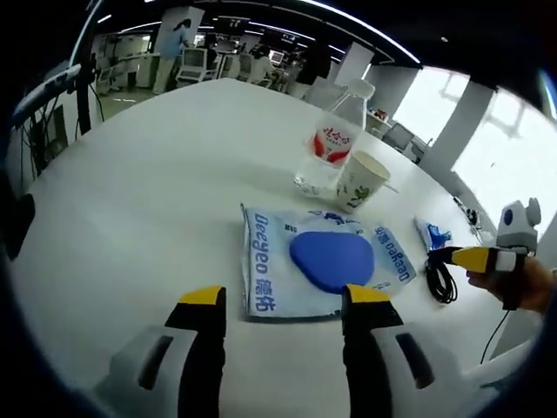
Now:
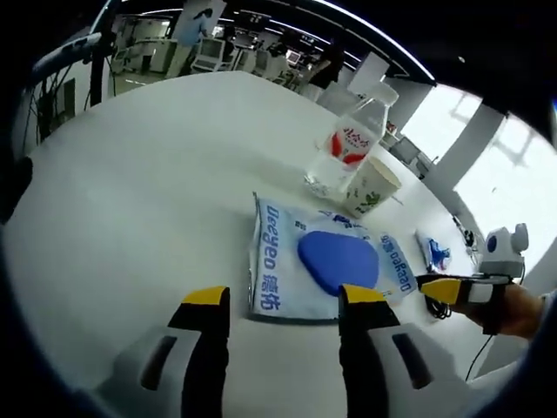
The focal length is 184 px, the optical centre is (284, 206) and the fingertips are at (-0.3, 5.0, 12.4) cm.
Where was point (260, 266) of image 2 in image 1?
[252, 271]
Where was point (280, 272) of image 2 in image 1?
[273, 275]
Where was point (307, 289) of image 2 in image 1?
[302, 289]
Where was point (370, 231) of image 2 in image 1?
[363, 224]
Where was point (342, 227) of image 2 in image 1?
[334, 224]
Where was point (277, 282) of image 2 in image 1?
[271, 285]
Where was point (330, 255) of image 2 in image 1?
[323, 253]
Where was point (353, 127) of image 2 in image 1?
[333, 126]
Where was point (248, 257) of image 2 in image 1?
[240, 264]
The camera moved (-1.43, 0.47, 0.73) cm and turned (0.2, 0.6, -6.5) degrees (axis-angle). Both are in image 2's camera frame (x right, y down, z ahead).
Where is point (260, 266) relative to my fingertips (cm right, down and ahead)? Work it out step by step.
In image 1: (252, 271)
Lens distortion: too large to triangulate
Depth by eye ≈ 13.1 cm
Right of the camera = (x - centre x) * depth / focal length = (260 - 284) * 13.1 / 184 = -1.7 cm
Down from the camera = (y - centre y) * depth / focal length = (266 - 206) * 13.1 / 184 = 4.3 cm
From the fingertips = (right, down, depth) - fingertips = (-1.7, 4.3, 13.1) - (-0.3, 5.0, 12.4) = (-1.4, -0.7, 0.7) cm
Between the fingers? maybe
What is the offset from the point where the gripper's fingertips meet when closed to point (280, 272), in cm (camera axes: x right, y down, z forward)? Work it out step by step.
In image 1: (273, 275)
Lens distortion: small
Without the rotation = (273, 275) rotated by (-0.2, -0.6, 6.5) degrees = (263, 274)
Disparity in x = 263 - 280 = -17 px
Pixels from centre = 263 - 284 = -21 px
Depth = (focal length * move right - pixels from centre * move ahead) / disparity = (184 * (-1.43) - (-21) * 0.73) / (-17) = (-263.12 - (-15.33)) / (-17) = -247.79 / (-17) = 14.6 cm
Right of the camera ≈ -0.3 cm
Down from the camera ≈ 5.4 cm
From the fingertips = (right, down, depth) - fingertips = (-0.3, 5.4, 14.6) - (-0.3, 5.0, 12.4) = (0.0, 0.4, 2.2) cm
Between the fingers? no
